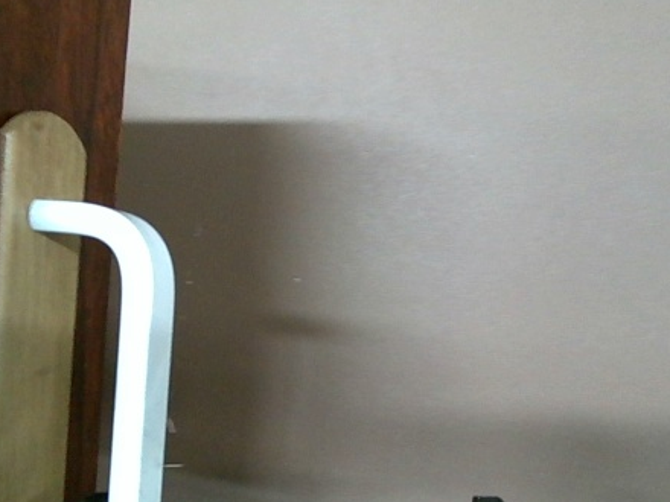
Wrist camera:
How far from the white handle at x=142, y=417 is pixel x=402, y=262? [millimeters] 158 mm.
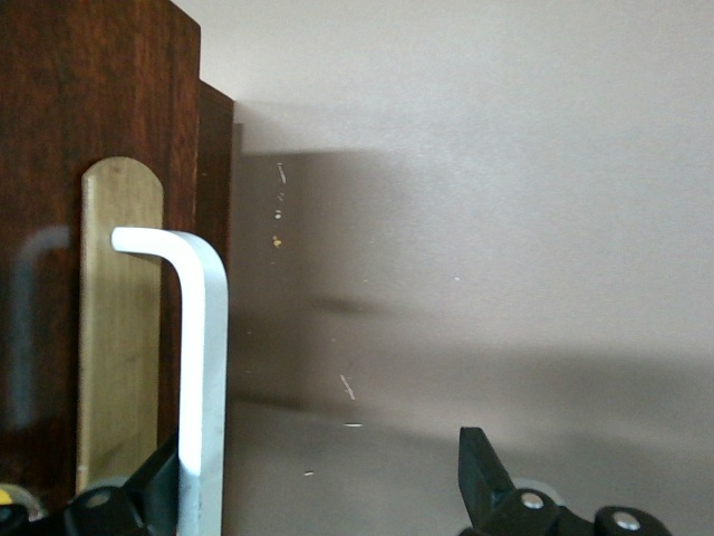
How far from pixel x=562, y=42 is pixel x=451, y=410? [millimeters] 210 mm.
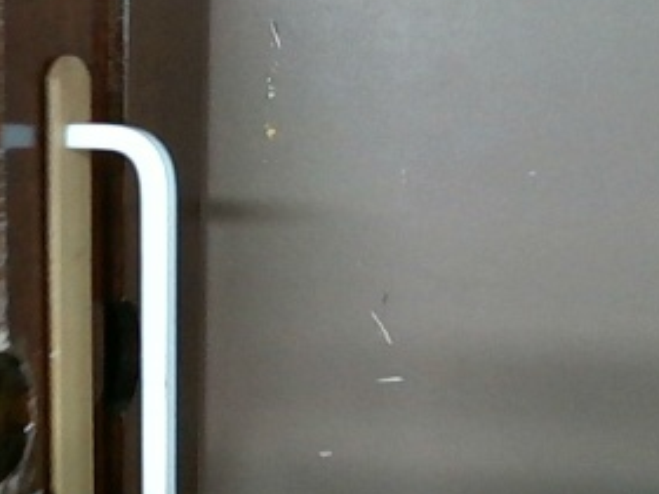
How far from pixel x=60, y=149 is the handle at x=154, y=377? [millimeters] 72 mm.
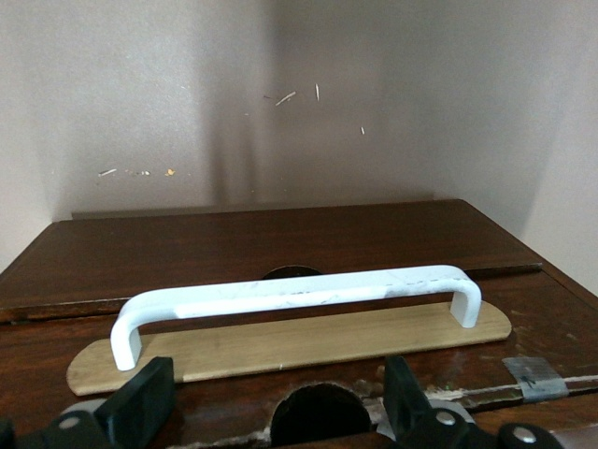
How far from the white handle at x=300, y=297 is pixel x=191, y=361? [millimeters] 55 mm.
